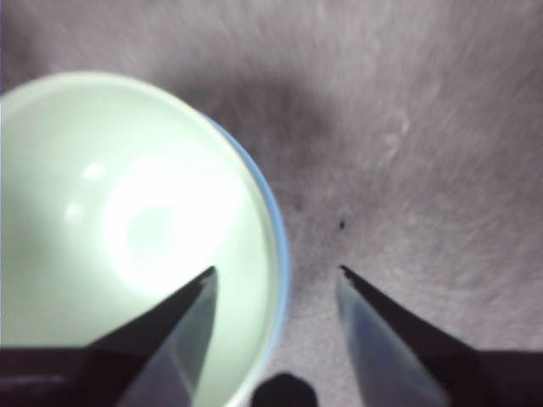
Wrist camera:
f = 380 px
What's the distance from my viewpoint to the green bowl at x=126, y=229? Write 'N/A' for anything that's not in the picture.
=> 20.5 centimetres
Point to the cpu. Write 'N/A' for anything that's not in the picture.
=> N/A
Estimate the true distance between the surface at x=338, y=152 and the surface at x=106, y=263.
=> 13.5 centimetres
